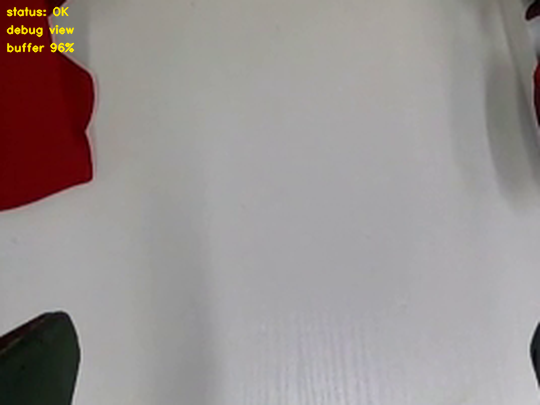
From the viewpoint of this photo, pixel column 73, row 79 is 35 cm away.
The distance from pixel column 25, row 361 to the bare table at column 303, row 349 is 24 cm.
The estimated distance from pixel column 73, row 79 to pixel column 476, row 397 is 23 cm.
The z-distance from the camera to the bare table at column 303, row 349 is 35 cm.
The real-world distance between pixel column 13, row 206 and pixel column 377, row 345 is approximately 17 cm.
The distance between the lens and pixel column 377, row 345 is 36 cm.
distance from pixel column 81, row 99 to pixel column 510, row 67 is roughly 21 cm
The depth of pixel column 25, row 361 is 12 cm.
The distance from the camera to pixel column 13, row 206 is 35 cm.
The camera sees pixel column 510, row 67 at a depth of 40 cm.
